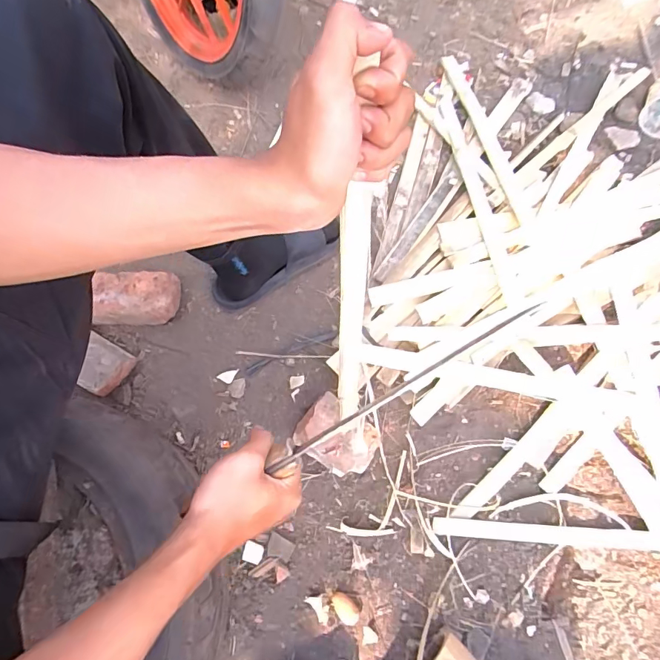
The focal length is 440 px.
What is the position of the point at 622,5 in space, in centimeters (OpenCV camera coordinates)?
(74.8, -83.0, 111.8)

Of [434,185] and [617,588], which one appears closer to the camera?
[617,588]

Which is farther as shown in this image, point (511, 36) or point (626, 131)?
point (511, 36)

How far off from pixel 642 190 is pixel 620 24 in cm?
53.6

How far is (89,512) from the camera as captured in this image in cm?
52.3

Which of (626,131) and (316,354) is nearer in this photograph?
(316,354)

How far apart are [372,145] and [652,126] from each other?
1012mm

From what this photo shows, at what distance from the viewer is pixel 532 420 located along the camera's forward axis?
71.4cm

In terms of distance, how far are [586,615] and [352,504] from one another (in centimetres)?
36.2

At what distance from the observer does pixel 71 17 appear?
1.054 ft

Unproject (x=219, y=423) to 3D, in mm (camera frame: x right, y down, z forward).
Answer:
(-186, 156, 732)

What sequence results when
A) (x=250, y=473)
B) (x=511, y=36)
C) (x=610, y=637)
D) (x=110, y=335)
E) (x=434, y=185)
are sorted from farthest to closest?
(x=511, y=36) > (x=434, y=185) > (x=110, y=335) > (x=610, y=637) > (x=250, y=473)

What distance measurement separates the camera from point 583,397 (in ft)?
2.29

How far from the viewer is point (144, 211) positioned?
0.25 meters

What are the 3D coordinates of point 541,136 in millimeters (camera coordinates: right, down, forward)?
(446, -407, 922)

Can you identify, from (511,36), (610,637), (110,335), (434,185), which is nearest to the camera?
(610,637)

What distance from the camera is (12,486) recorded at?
1.118 ft

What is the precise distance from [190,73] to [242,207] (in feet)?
3.07

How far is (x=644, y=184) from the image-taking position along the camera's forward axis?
2.882 feet

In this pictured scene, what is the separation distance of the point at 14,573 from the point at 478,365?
61.7 centimetres

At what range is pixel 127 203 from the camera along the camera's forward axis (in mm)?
249

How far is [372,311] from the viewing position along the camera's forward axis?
731 mm

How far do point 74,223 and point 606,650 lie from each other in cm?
82.0
